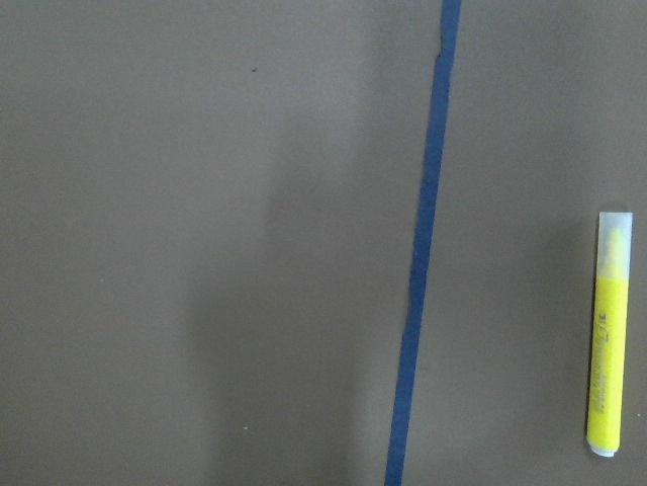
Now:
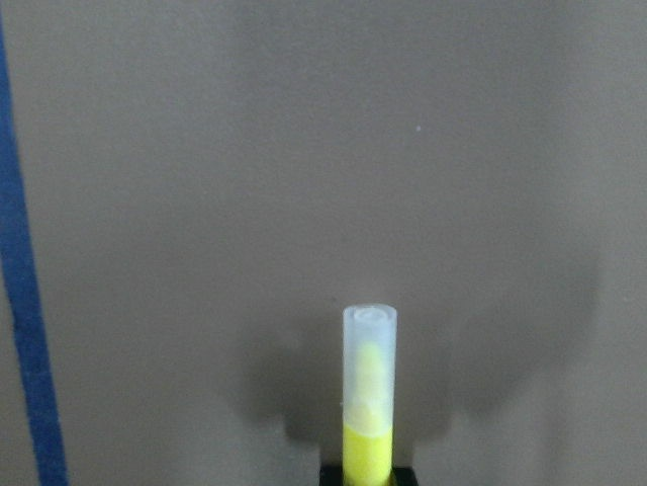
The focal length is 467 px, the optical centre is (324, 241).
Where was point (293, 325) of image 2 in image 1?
[573, 198]
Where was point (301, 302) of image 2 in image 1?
[580, 184]
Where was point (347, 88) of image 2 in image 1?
[621, 70]
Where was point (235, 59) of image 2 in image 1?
[564, 52]
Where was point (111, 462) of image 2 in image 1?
[450, 271]
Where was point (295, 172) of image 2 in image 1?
[587, 111]
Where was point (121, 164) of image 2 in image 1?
[495, 100]
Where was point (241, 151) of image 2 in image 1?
[559, 98]
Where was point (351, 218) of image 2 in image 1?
[615, 138]
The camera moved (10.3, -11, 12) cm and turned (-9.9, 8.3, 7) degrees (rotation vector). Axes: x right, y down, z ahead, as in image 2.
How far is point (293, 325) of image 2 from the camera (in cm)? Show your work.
Match in image 1: (573, 198)
Lens distortion: small
Without the rotation = (573, 198) rotated by (9.9, -8.3, -7) degrees = (487, 94)
Disparity in y = 94 - 325 = -231 px
Pixels from centre = 94 - 241 = -147 px
Depth = (focal length * move down - pixels from centre * move ahead) / disparity = (467 * (-11) - (-147) * 12) / (-231) = (-5137 - (-1764)) / (-231) = -3373 / (-231) = 14.6 cm
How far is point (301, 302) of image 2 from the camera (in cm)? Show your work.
Match in image 1: (580, 184)
Lens distortion: small
Without the rotation = (580, 184) rotated by (9.9, -8.3, -7) degrees = (493, 80)
Disparity in y = 80 - 302 = -222 px
Pixels from centre = 80 - 241 = -161 px
Depth = (focal length * move down - pixels from centre * move ahead) / disparity = (467 * (-11) - (-161) * 12) / (-222) = (-5137 - (-1932)) / (-222) = -3205 / (-222) = 14.4 cm
